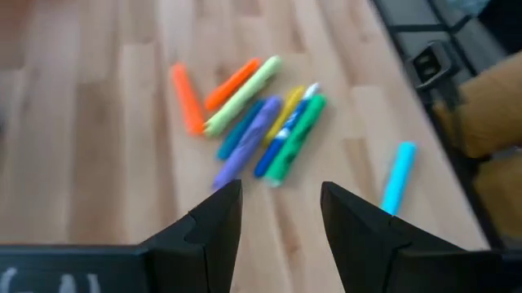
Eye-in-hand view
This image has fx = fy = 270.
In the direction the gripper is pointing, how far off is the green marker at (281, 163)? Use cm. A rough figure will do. ~14 cm
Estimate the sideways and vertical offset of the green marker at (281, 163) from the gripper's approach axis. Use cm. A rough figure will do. right: 1 cm and down: 5 cm
